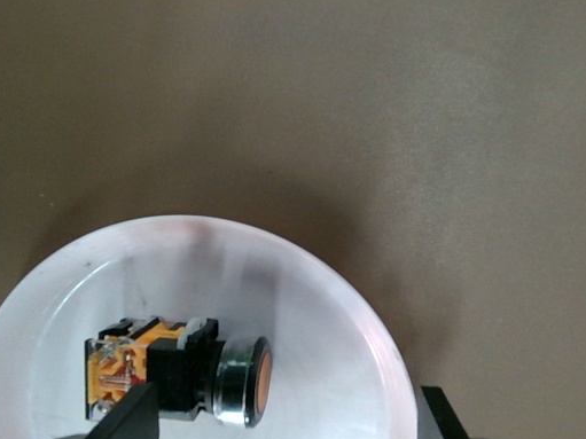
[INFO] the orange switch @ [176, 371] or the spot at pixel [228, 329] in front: orange switch @ [176, 371]
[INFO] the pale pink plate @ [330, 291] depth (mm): 177
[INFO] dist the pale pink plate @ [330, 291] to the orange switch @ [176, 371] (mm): 65
